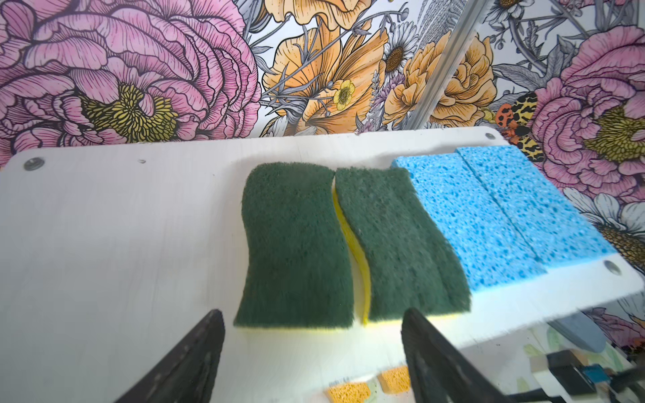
Relative to the jaws, the side-to-side position of the blue sponge at column 468, row 216 is 130 mm right.
The wavy dark-green sponge at column 296, row 244 is located 55 mm from the end effector's fingertips.
Only counting the approach direction, the blue sponge at column 468, row 216 is forward of the fingertip plane by 99 mm.
